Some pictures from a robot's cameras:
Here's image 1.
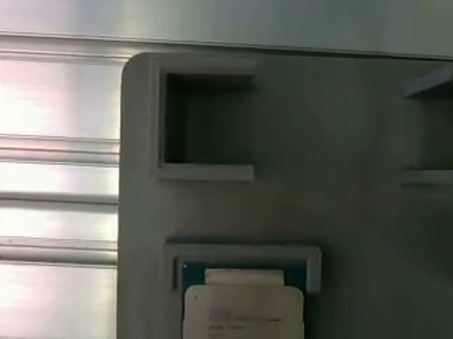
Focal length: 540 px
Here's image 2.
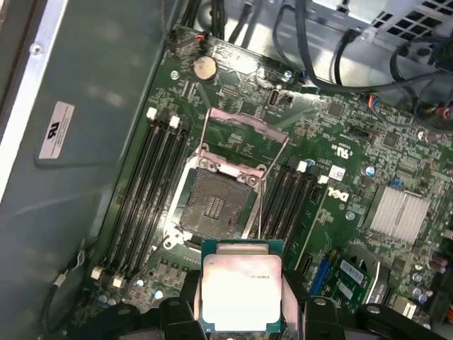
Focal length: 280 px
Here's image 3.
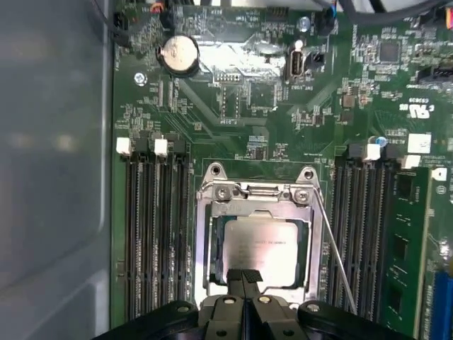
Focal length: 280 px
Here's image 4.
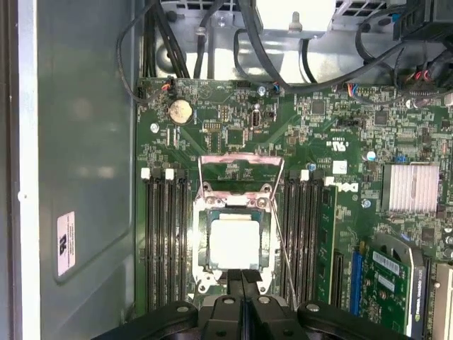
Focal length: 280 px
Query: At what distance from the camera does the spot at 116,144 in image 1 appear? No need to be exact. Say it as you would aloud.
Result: twenty-one centimetres
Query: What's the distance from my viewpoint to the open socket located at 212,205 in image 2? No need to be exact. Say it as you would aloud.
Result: twenty-six centimetres
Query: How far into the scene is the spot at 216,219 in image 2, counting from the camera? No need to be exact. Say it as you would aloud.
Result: twenty-six centimetres
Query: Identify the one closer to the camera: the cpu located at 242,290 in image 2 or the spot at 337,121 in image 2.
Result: the cpu located at 242,290 in image 2
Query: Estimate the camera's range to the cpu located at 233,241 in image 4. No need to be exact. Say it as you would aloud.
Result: twenty-five centimetres
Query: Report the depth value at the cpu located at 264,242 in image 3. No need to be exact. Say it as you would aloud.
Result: seventeen centimetres
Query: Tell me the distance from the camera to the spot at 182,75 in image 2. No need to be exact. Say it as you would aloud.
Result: twenty-five centimetres
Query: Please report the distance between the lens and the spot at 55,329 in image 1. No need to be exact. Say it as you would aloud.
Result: twenty-one centimetres
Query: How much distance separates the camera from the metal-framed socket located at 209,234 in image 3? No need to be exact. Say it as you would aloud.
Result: seventeen centimetres
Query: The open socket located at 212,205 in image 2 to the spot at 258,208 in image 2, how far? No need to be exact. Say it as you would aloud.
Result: four centimetres
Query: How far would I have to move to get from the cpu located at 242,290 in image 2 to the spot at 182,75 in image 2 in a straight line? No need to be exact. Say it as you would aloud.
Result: nineteen centimetres
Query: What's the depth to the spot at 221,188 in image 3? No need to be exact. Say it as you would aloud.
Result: seventeen centimetres
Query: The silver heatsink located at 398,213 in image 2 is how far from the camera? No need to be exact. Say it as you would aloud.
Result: twenty-five centimetres
